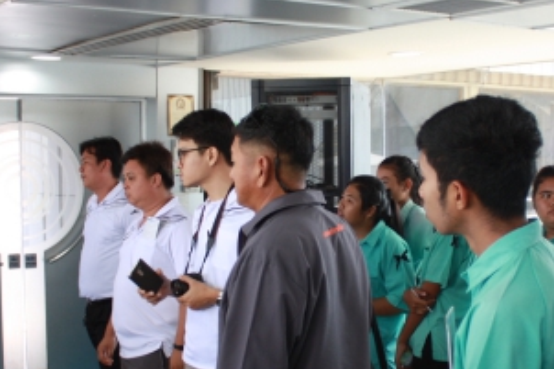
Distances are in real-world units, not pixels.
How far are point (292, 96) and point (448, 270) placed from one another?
3042 mm

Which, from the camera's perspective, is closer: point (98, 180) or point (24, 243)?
point (98, 180)

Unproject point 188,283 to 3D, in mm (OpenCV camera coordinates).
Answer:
(-308, 346, 2950)

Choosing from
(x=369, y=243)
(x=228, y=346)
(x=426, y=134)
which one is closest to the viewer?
(x=426, y=134)

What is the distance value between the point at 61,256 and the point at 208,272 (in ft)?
11.3

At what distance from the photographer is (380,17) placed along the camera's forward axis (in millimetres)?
4293

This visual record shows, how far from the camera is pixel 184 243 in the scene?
3615 mm

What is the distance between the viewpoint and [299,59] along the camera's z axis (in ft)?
19.8

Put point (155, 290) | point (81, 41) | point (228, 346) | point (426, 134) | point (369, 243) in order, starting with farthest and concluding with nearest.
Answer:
point (81, 41) → point (369, 243) → point (155, 290) → point (228, 346) → point (426, 134)

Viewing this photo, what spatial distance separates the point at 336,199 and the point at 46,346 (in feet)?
7.85

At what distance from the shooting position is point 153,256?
3615 millimetres

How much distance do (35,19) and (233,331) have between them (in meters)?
2.81

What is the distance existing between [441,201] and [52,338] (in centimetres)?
516

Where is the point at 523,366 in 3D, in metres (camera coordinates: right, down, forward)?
(0.41, 0.30, 1.39)

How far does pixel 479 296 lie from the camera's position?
4.88ft

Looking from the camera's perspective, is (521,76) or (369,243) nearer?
(369,243)

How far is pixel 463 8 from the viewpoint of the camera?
13.0 feet

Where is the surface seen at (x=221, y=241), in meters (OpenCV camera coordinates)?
(-0.20, 0.21, 3.10)

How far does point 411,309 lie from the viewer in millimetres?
4043

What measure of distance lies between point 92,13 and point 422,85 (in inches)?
146

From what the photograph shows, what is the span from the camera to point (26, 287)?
6177mm

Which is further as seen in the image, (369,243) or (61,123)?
(61,123)

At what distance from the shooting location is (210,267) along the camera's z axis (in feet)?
10.2
